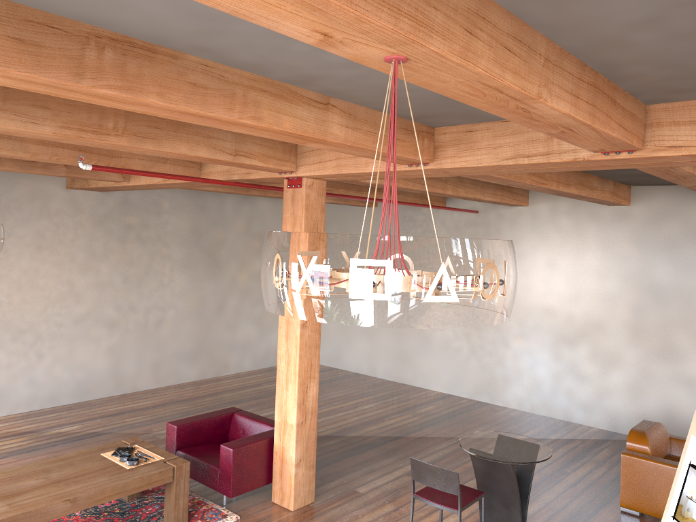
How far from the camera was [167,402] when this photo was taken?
8909 mm

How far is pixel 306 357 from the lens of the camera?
563 cm

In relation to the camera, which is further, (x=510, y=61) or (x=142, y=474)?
(x=142, y=474)

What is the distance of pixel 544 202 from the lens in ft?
29.7

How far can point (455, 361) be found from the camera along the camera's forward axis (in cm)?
997

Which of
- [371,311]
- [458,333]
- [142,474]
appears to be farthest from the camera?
[458,333]

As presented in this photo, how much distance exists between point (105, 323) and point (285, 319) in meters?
4.56

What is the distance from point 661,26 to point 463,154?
211 cm

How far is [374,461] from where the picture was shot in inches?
271

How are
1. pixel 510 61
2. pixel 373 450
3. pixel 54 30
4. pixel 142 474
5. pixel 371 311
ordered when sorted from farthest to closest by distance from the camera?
pixel 373 450, pixel 142 474, pixel 54 30, pixel 510 61, pixel 371 311

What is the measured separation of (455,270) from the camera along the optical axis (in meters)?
1.56

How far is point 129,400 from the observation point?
8938 millimetres

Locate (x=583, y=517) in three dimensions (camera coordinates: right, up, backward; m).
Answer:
(2.21, -2.67, -5.65)

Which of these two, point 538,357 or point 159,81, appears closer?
point 159,81

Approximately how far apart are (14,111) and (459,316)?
10.7ft

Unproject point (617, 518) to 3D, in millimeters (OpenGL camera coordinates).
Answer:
(2533, -2679, -5659)

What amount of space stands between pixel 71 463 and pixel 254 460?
157cm

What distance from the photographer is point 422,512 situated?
18.4 ft

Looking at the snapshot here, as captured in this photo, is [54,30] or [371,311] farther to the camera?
[54,30]

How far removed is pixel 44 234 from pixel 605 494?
7665mm

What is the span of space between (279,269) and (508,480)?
3.73 meters

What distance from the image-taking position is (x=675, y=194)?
25.9 feet

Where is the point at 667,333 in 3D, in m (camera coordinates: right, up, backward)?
(4.20, -1.32, -7.92)
